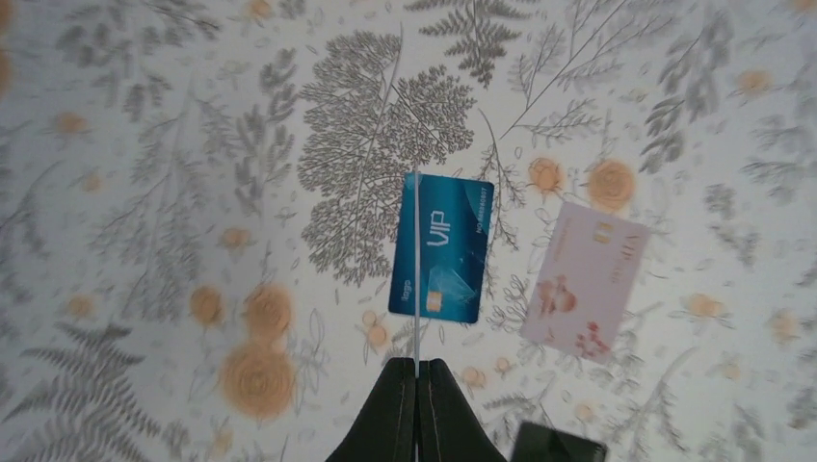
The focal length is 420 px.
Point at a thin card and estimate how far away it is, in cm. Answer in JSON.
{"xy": [577, 305], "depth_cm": 24.6}
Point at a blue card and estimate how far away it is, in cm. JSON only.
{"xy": [455, 199], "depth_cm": 25.1}
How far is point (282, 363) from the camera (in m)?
0.25
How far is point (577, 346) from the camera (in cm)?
24.6
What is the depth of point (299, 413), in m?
0.25
